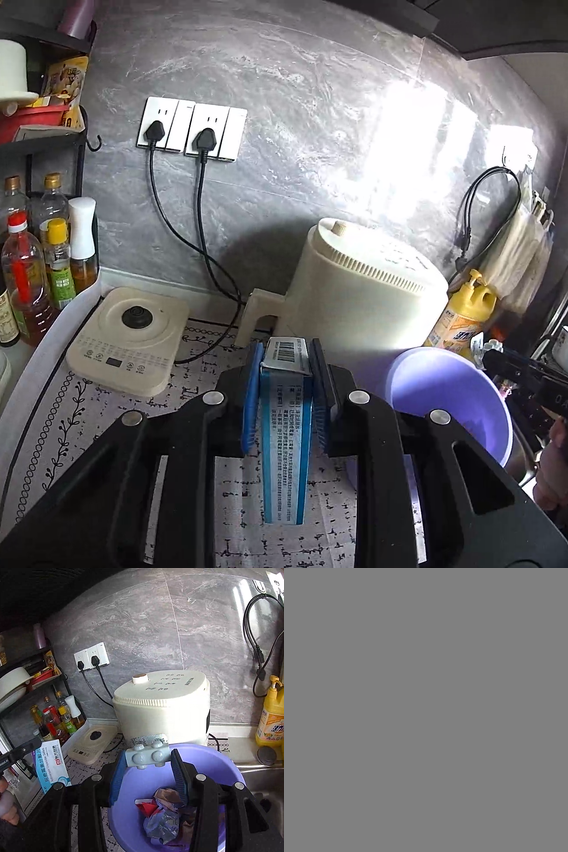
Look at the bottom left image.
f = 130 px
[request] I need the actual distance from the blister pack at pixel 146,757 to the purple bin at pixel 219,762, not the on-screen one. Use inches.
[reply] 5.1
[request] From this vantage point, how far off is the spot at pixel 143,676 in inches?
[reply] 12.1
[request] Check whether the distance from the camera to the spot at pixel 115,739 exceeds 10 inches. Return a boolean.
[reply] True
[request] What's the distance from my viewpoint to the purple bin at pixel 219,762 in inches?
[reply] 6.5
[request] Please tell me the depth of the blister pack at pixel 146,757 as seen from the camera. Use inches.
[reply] 4.5
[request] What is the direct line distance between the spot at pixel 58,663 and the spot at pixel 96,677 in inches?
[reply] 10.9
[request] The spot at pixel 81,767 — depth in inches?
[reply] 17.6
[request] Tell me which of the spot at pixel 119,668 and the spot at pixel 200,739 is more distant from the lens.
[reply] spot at pixel 119,668
